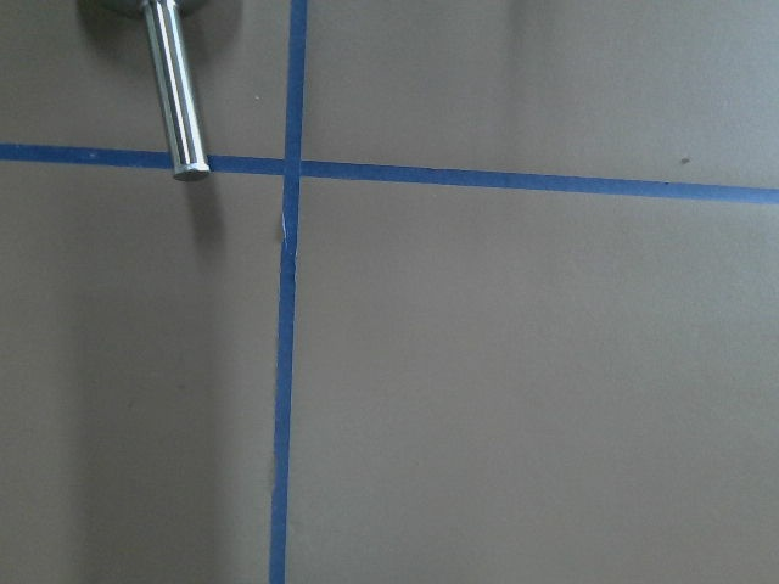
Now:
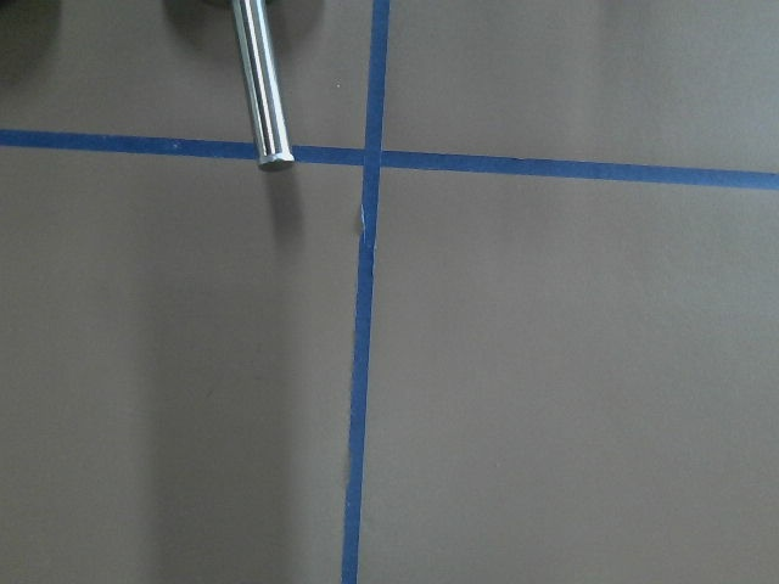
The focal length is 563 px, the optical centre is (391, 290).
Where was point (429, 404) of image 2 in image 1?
[352, 407]
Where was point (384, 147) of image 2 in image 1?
[303, 157]
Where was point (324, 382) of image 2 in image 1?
[248, 389]
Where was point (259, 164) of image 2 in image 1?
[174, 174]
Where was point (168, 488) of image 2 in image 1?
[90, 501]
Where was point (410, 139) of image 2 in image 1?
[329, 150]
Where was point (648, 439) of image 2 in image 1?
[560, 433]
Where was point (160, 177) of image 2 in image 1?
[76, 186]
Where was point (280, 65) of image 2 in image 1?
[198, 76]
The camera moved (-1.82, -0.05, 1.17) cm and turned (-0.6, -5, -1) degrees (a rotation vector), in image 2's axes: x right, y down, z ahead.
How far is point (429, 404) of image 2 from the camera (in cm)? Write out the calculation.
Match in image 1: (352, 407)
Lens distortion: small
Without the rotation = (352, 407) rotated by (0.6, 5, 1) degrees = (399, 400)
Disparity in x = 399 - 429 = -30 px
Pixels from centre = 399 - 391 = 8 px
Depth = (focal length · move right - pixels from centre · move ahead) / disparity = (563 · (-1.82) - 8 · 1.17) / (-30) = (-1024.66 - 9.36) / (-30) = -1034.02 / (-30) = 34.5 cm
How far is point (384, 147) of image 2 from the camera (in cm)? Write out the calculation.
Match in image 1: (303, 157)
Lens distortion: small
Without the rotation = (303, 157) rotated by (0.6, 5, 1) degrees = (355, 151)
Disparity in x = 355 - 384 = -29 px
Pixels from centre = 355 - 391 = -36 px
Depth = (focal length · move right - pixels from centre · move ahead) / disparity = (563 · (-1.82) - (-36) · 1.17) / (-29) = (-1024.66 - (-42.12)) / (-29) = -982.54 / (-29) = 33.9 cm
